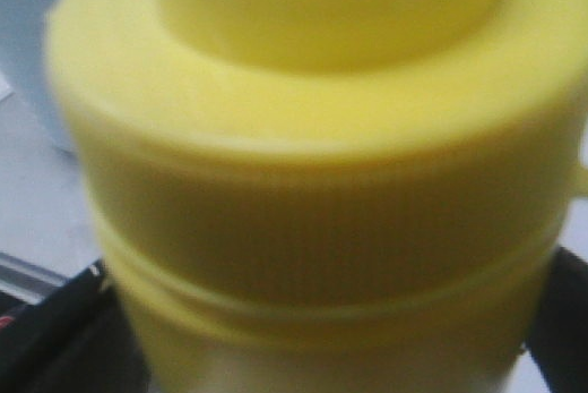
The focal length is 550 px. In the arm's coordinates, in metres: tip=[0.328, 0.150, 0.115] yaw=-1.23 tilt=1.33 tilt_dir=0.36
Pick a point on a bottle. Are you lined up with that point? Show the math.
Bottle: pixel (325, 87)
Going straight down, the gripper lands at: (330, 285)
Gap right in the image ≈ 0.006 m
Gap up in the image ≈ -0.007 m, ignoring height (the point only appears above the landing spot because of the viewpoint)
Image right, in the arm's axes = (cos(yaw), sin(yaw)) = (cos(-1.23), sin(-1.23)) = (0.334, -0.942)
Image up, in the arm's axes = (-sin(yaw), cos(yaw)) = (0.942, 0.334)
Move = gap right × image right + gap up × image up = 0.006 × (0.334, -0.942) + (-0.007) × (0.942, 0.334) = (-0.005, -0.008) m
New position = tip + move = (0.328, 0.150) + (-0.005, -0.008) = (0.323, 0.142) m
Distance to move = √((-0.005)² + (-0.008)²) = 0.009 m
Lined up (within 0.02 m)? 0.009 < 0.02, so yes
